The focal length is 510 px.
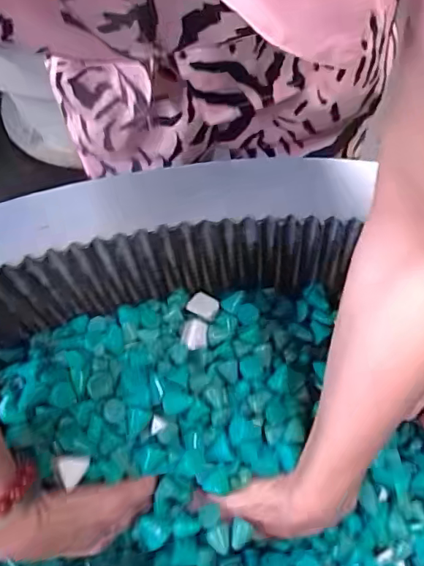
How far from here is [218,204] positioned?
0.378m

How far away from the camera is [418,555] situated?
44.3 centimetres

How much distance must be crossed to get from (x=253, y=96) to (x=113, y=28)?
0.755ft

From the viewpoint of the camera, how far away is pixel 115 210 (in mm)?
381

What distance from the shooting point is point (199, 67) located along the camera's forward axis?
16.30 inches

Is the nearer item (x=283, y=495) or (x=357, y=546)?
(x=283, y=495)

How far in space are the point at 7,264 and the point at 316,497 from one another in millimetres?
257

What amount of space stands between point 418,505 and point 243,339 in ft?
0.685

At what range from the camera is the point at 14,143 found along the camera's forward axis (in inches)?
54.42

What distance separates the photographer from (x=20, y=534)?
346 millimetres

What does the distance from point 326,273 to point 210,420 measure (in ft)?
0.508

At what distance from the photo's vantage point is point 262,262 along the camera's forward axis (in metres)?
0.433

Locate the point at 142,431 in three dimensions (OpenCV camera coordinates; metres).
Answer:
(-0.047, 0.103, 0.385)

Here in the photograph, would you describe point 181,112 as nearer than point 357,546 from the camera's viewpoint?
No

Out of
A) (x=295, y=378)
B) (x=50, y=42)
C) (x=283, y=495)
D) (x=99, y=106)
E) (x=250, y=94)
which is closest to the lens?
(x=50, y=42)

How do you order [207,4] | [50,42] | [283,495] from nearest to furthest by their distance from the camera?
1. [207,4]
2. [50,42]
3. [283,495]

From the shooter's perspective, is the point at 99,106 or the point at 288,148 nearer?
the point at 99,106

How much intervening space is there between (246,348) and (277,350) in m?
0.025

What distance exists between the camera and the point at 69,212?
1.249 feet

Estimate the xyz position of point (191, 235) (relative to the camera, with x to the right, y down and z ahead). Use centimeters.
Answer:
(-1.4, -3.8, 39.1)

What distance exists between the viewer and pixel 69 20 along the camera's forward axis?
10.37 inches

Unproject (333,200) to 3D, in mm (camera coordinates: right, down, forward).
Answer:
(91, -62, 371)

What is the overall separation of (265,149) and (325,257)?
209 mm
